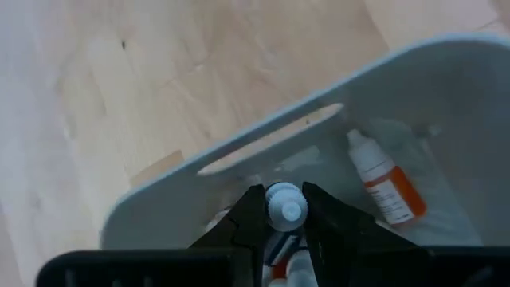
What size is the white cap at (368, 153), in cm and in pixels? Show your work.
Physical size ≈ 2.5 cm
Edge pixels: (356, 129), (380, 175)
Size in pixels = √((380 - 356)² + (175 - 129)²) = 52 px
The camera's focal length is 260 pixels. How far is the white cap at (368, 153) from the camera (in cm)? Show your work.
Distance from the camera = focal length · physical size / size in pixels = 260 · 2.5 / 52 = 12.5 cm
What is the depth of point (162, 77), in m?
0.18
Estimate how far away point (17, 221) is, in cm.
22.8
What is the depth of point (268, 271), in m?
0.12
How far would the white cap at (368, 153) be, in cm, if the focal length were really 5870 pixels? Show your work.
Distance from the camera = focal length · physical size / size in pixels = 5870 · 2.5 / 52 = 282.2 cm
